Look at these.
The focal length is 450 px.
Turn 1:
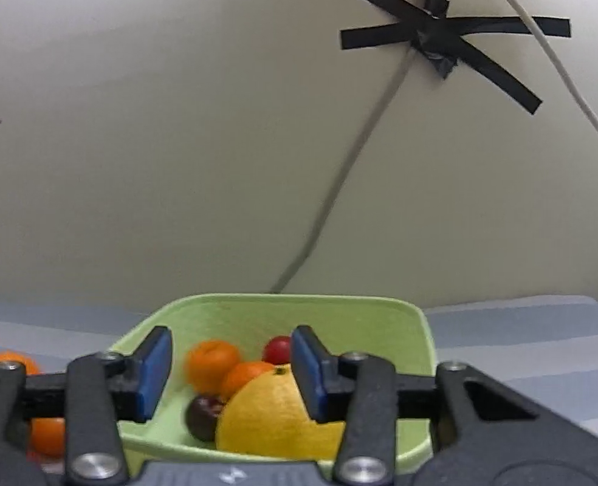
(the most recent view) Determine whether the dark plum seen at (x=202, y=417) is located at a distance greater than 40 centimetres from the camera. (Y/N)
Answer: N
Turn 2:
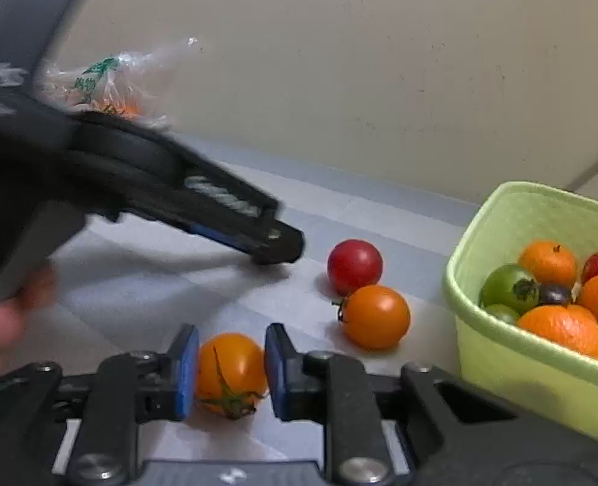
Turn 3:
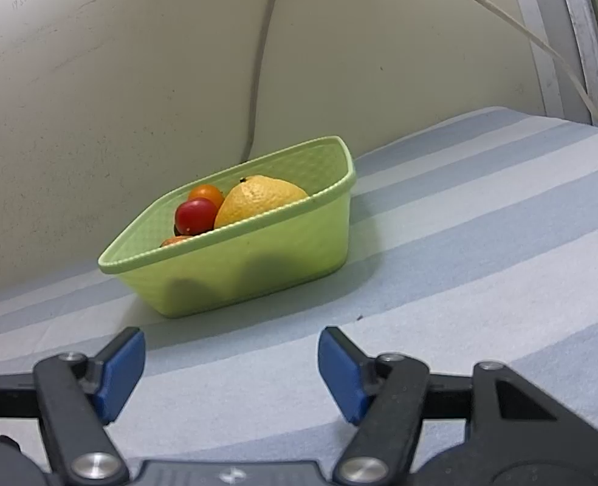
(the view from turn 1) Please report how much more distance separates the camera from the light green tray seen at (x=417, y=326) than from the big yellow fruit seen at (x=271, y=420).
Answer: The depth of the light green tray seen at (x=417, y=326) exceeds that of the big yellow fruit seen at (x=271, y=420) by 9.2 centimetres.
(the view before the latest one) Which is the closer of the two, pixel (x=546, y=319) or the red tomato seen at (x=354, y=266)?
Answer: The nearer to the camera, of pixel (x=546, y=319) and the red tomato seen at (x=354, y=266), is pixel (x=546, y=319).
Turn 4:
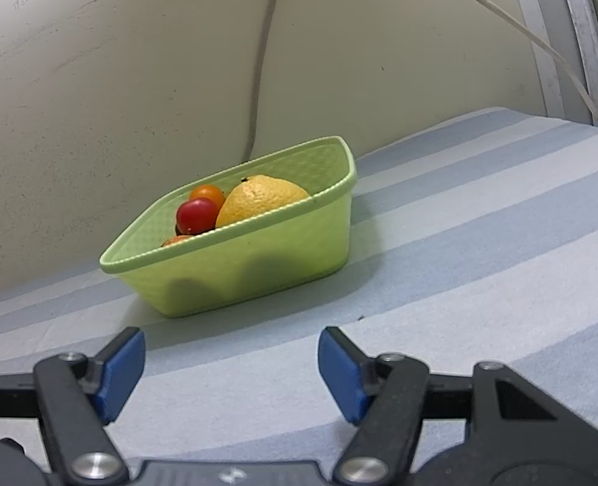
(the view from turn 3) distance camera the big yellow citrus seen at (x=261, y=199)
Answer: The depth of the big yellow citrus seen at (x=261, y=199) is 26.0 centimetres.
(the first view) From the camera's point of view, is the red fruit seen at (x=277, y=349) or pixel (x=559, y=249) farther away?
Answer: Of pixel (x=559, y=249) and the red fruit seen at (x=277, y=349), the one sitting further away is pixel (x=559, y=249).
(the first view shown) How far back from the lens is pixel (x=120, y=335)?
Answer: Seen from the camera, pixel (x=120, y=335) lies at a depth of 38.7 centimetres.
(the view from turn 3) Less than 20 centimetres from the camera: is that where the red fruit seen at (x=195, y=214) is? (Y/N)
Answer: N
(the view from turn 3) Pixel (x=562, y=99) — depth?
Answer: Seen from the camera, pixel (x=562, y=99) lies at a depth of 47.5 centimetres.
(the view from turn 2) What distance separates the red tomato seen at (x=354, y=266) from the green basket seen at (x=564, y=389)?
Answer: Going straight from the red tomato seen at (x=354, y=266) to the green basket seen at (x=564, y=389) covers 12.5 centimetres.
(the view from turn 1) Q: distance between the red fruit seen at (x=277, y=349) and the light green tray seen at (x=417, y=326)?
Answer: As the crow flies, the red fruit seen at (x=277, y=349) to the light green tray seen at (x=417, y=326) is 9.1 centimetres.
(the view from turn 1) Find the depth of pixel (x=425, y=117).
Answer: The range from the camera to pixel (x=425, y=117) is 38.9 centimetres.
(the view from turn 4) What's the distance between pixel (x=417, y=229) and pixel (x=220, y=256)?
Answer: The direct distance between pixel (x=417, y=229) and pixel (x=220, y=256) works out to 12.5 centimetres.
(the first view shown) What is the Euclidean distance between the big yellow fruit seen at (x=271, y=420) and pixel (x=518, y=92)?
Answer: The big yellow fruit seen at (x=271, y=420) and pixel (x=518, y=92) sit about 36.3 centimetres from each other.
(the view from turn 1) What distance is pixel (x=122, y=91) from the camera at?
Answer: The z-distance from the camera to pixel (x=122, y=91) is 40.0 centimetres.
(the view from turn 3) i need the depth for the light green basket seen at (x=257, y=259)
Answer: The light green basket seen at (x=257, y=259) has a depth from the camera of 25.7 centimetres.
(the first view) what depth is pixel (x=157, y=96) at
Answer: Measured from the camera, pixel (x=157, y=96) is 40.0 centimetres away.
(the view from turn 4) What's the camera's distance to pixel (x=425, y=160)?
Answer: The camera is separated from pixel (x=425, y=160) by 40.3 centimetres.
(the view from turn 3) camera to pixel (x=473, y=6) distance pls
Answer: The depth of pixel (x=473, y=6) is 46.4 centimetres.
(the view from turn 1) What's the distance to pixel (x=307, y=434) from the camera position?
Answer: From the lens, pixel (x=307, y=434) is about 16.8 centimetres away.
